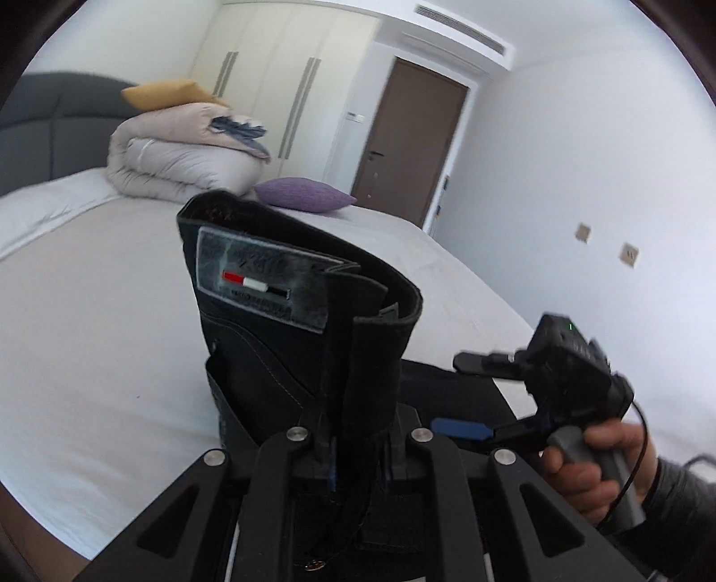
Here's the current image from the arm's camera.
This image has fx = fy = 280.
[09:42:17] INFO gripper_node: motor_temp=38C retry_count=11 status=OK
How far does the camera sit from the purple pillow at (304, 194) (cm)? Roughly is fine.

111

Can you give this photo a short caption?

Gripper holding dark trousers over a bed

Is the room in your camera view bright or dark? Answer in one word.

Bright

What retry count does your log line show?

The log line shows a retry count of 11.

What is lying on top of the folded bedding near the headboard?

A yellow pillow

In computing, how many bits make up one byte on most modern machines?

Eight bits

